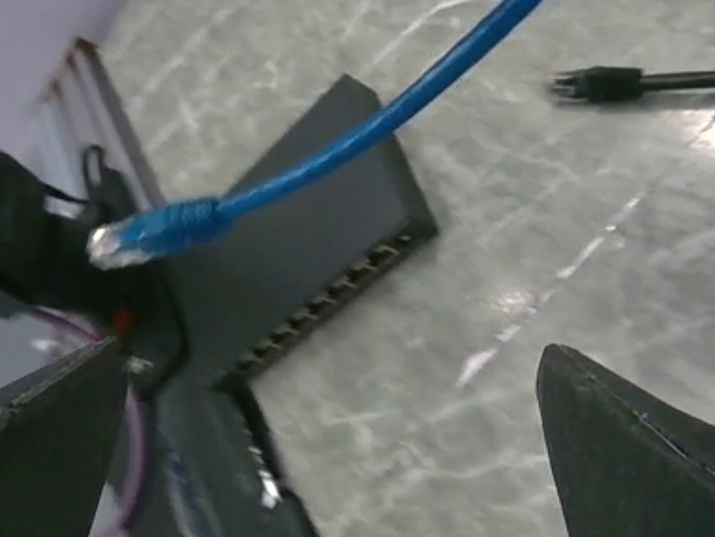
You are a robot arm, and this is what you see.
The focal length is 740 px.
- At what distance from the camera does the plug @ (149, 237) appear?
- Roughly 20.4 centimeters.
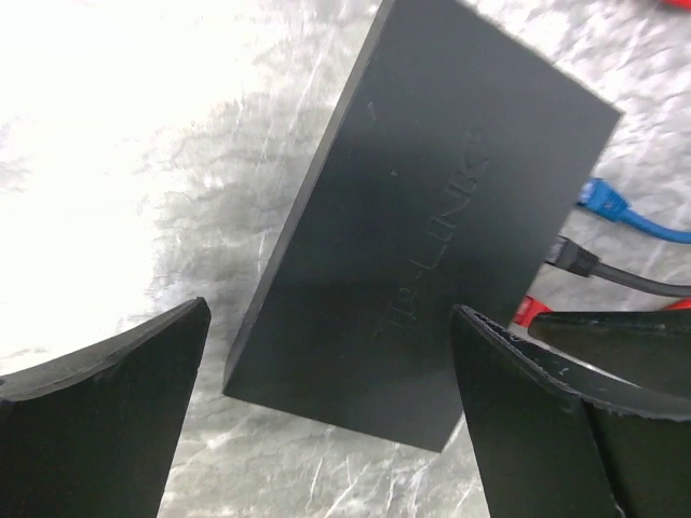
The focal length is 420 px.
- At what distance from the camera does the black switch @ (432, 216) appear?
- Roughly 15.5 centimeters.
